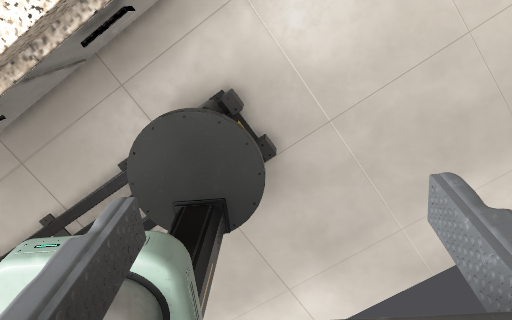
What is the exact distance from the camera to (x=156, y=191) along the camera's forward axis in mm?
1268

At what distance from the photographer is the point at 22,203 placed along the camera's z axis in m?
1.590

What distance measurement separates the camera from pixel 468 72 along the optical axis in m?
1.321

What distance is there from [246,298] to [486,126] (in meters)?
1.093

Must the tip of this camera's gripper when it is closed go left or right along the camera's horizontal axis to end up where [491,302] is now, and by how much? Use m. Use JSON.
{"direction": "right", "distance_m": 0.053}

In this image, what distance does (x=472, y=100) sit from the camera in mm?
1352

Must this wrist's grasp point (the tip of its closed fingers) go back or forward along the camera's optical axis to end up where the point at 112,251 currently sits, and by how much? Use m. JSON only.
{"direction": "back", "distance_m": 0.025}

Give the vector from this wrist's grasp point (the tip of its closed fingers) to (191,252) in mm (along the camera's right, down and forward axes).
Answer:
(-168, 208, 861)

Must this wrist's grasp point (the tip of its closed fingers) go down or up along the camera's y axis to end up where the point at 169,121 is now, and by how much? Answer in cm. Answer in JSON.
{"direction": "up", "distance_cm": 12.8}

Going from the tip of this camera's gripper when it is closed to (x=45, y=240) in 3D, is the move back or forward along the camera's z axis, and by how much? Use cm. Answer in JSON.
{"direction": "forward", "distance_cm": 54.4}

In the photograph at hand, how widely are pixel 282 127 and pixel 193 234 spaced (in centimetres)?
51.1

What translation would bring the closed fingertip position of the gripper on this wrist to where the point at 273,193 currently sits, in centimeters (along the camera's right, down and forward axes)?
(5.4, 10.3, 135.3)

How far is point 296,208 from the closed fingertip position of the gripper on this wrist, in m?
1.386

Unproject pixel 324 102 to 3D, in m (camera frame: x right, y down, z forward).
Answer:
(0.227, -0.190, 1.382)

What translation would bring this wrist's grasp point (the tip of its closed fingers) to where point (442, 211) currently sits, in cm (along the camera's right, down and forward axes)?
(5.3, -0.1, -2.2)

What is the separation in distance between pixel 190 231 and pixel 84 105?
0.642 m

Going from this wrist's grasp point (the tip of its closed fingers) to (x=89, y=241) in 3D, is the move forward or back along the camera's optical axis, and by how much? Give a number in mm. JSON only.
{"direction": "back", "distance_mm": 30}

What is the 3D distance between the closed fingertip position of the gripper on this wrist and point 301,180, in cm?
133.7

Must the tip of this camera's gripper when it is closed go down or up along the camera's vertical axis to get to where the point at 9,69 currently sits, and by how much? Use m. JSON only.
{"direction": "up", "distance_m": 0.128}

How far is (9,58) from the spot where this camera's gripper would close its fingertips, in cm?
45.9
